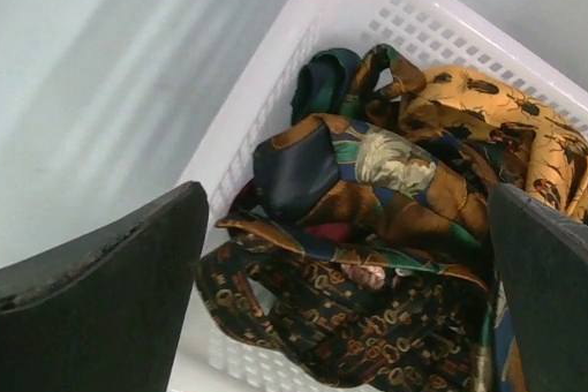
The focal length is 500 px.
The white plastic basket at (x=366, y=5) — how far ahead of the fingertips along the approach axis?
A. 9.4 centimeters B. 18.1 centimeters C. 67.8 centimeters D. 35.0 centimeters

B. 18.1 centimeters

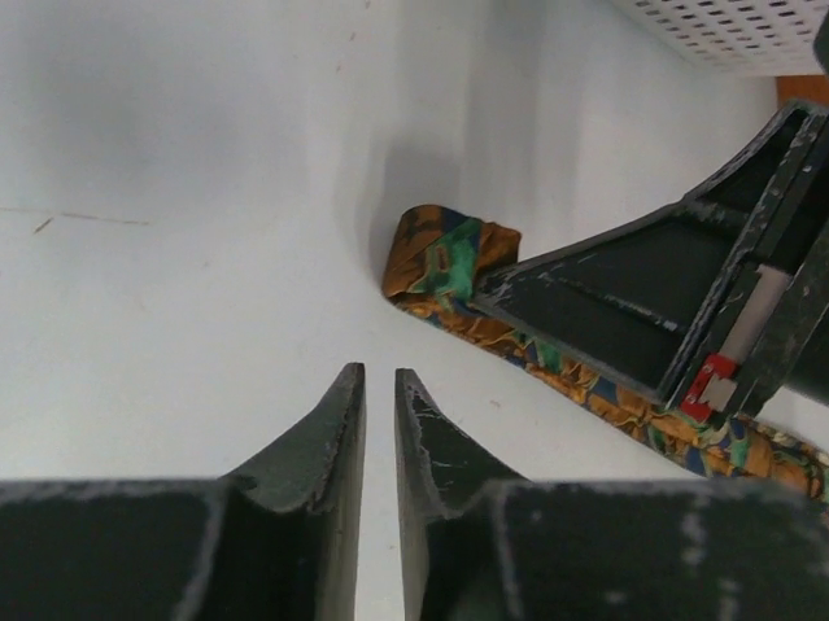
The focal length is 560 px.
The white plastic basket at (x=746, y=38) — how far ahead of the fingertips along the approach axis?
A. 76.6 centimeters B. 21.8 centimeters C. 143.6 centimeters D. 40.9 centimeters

B. 21.8 centimeters

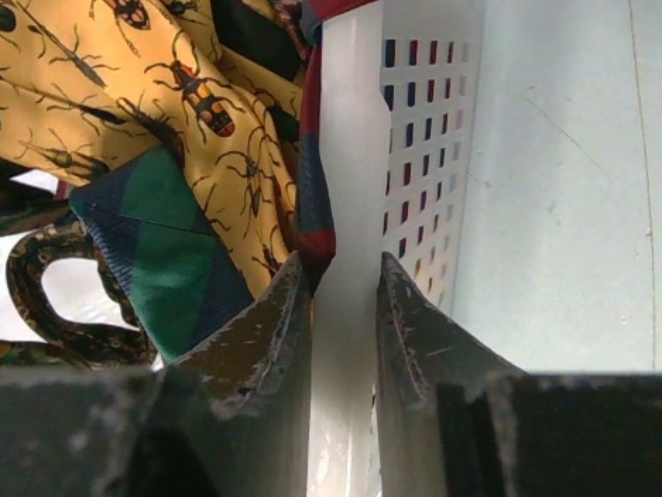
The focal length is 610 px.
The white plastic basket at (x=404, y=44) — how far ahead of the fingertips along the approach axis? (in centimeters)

3.3 centimeters

